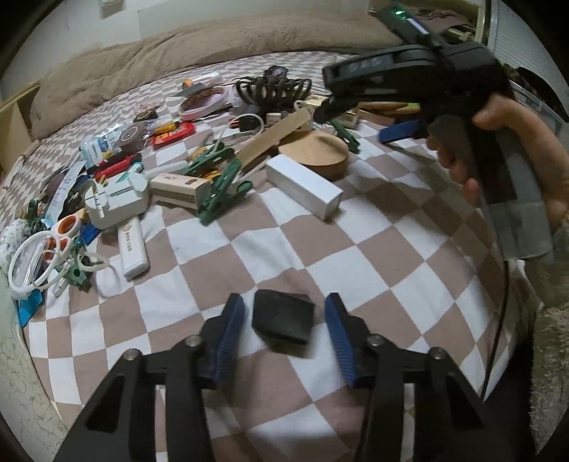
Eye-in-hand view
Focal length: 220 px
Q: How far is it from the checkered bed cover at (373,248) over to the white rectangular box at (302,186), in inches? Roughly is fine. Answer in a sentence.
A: The direct distance between the checkered bed cover at (373,248) and the white rectangular box at (302,186) works out to 3 in.
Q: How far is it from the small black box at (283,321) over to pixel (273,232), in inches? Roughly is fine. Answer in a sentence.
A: The direct distance between the small black box at (283,321) and pixel (273,232) works out to 3 in.
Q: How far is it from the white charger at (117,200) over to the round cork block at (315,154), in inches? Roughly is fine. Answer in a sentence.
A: The direct distance between the white charger at (117,200) and the round cork block at (315,154) works out to 7 in.
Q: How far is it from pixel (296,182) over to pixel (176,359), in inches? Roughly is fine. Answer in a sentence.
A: The direct distance between pixel (296,182) and pixel (176,359) works out to 5 in.
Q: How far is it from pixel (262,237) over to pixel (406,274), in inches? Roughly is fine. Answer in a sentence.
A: The direct distance between pixel (262,237) and pixel (406,274) works out to 4 in.
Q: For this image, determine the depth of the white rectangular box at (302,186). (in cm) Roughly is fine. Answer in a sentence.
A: The estimated depth of the white rectangular box at (302,186) from the camera is 15 cm.
